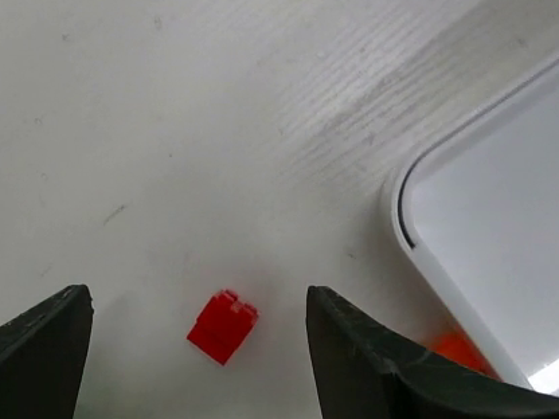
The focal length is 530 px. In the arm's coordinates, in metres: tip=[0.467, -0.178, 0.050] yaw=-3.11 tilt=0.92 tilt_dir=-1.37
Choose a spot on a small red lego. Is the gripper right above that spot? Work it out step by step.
Small red lego: at (227, 318)
Where the gripper would land: (215, 289)
Offset right in the picture ≈ 0.005 m
Offset up in the picture ≈ -0.010 m
Picture right, in the arm's axes = (cos(yaw), sin(yaw)) = (cos(-3.11), sin(-3.11)) = (-1.000, -0.032)
Picture up, in the arm's axes = (-sin(yaw), cos(yaw)) = (0.032, -1.000)
Move = offset right · picture right + offset up · picture up = 0.005 · (-1.000, -0.032) + (-0.010) · (0.032, -1.000) = (-0.005, 0.010) m
New position = tip + move = (0.467, -0.178) + (-0.005, 0.010) = (0.462, -0.168) m
Distance to move = √((-0.005)² + 0.010²) = 0.011 m
Lined up (within 0.02 m)? 0.011 < 0.02, so yes
